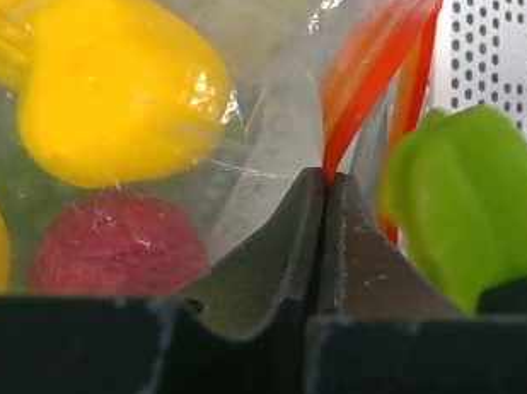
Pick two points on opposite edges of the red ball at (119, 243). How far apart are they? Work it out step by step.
Real size: about 5.9 cm
Edges: (43, 243), (200, 243)
Size in pixels = 200 - 43 = 157 px
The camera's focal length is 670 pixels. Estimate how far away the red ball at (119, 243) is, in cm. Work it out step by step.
Distance from the camera = focal length * real size / size in pixels = 670 * 5.9 / 157 = 25.2 cm
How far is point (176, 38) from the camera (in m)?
0.262
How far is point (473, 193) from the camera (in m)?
0.195
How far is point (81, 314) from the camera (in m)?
0.033
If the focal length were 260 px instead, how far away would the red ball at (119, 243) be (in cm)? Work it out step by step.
Distance from the camera = focal length * real size / size in pixels = 260 * 5.9 / 157 = 9.8 cm
